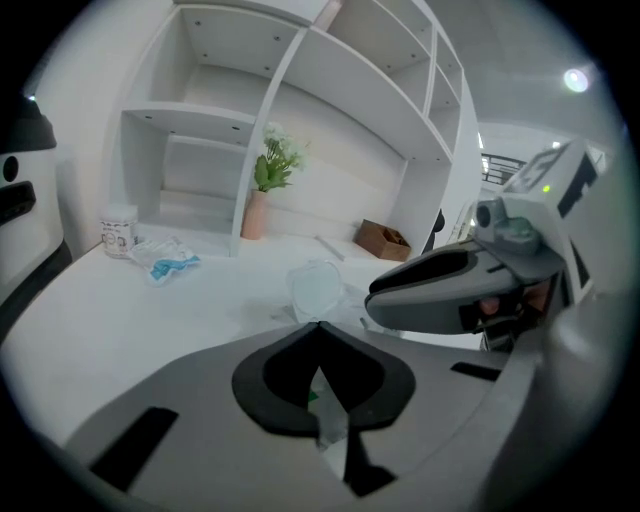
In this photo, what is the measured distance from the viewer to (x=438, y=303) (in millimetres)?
66

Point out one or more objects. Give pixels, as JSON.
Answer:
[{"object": "pack", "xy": [326, 404]}]

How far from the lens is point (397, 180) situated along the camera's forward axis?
2.186 ft

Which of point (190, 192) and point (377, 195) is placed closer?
point (190, 192)

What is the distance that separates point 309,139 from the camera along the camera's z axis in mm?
437

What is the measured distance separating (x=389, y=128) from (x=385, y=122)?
39mm

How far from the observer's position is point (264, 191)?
1.166 feet

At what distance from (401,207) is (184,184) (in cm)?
87.0

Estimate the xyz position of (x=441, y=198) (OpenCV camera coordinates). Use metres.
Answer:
(0.516, -0.228, 0.510)

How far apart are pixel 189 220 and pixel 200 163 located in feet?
0.555

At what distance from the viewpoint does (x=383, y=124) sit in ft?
1.397

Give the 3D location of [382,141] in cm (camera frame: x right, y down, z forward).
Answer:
(28.1, -49.1, 54.8)

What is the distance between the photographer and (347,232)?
2.126 feet

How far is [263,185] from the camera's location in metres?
0.337

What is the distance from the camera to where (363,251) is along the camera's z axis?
566mm

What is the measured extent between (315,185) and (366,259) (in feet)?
1.034

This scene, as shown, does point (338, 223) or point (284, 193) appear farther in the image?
point (338, 223)

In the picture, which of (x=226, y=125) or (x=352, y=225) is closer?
(x=226, y=125)
